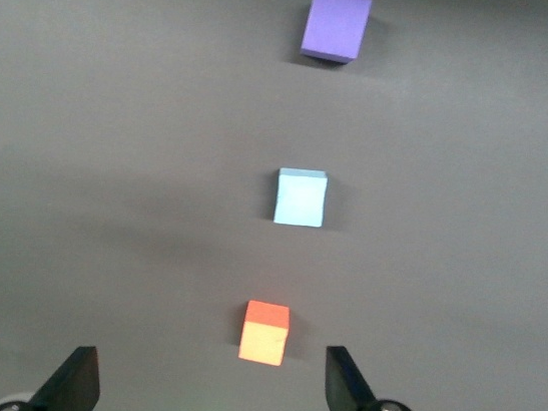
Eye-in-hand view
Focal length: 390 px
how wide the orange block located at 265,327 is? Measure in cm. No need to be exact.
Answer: 6
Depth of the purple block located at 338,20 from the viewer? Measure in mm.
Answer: 420
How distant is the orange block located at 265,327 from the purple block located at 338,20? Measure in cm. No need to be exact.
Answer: 39
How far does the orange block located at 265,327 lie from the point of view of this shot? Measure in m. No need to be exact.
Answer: 0.54
